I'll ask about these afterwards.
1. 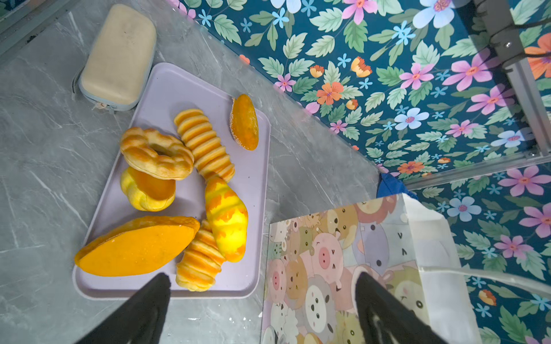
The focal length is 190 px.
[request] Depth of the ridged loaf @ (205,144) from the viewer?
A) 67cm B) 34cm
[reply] B
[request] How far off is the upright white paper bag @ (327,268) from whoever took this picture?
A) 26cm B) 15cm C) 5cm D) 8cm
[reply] A
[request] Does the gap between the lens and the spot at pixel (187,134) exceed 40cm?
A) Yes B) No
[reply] B
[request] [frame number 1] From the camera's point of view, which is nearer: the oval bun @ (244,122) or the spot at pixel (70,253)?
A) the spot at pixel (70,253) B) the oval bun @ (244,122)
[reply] A
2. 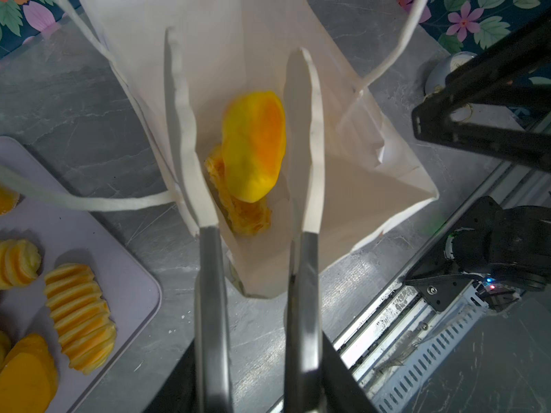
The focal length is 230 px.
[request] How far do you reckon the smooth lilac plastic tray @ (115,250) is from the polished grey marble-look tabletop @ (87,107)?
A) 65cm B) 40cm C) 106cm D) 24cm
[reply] D
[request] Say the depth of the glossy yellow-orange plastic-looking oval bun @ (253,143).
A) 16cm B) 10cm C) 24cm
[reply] A
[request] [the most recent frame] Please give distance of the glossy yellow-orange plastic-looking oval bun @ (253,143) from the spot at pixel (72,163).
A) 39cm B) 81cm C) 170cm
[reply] A
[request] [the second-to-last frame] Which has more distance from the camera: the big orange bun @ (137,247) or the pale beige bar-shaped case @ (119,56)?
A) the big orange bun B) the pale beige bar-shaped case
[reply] B
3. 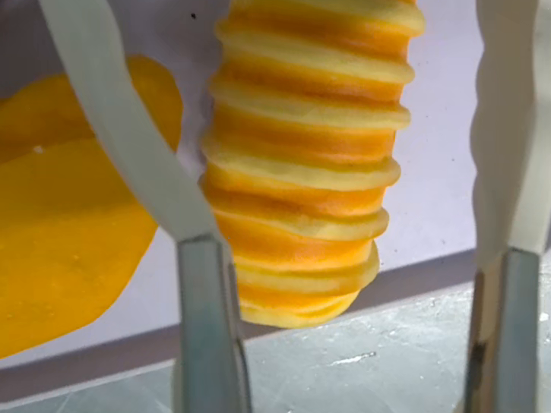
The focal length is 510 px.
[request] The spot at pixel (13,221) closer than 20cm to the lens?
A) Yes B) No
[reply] A
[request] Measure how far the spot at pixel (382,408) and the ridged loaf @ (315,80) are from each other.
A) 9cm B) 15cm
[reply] B
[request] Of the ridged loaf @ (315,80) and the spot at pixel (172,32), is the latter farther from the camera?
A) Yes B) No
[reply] A
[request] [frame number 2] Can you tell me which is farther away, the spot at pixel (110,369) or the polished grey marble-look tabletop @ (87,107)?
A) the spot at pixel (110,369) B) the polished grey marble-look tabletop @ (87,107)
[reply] B
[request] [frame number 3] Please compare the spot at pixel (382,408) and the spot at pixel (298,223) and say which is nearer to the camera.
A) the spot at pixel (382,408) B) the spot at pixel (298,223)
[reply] B
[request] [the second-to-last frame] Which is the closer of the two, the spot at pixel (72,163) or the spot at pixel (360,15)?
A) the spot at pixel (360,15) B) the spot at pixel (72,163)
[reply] B
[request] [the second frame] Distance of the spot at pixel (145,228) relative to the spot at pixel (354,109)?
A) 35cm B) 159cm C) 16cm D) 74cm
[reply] A
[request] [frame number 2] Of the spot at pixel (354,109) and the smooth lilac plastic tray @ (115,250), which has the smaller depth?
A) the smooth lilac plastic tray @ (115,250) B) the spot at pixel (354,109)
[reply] B
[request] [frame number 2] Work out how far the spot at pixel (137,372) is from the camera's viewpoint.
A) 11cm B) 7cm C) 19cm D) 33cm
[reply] D
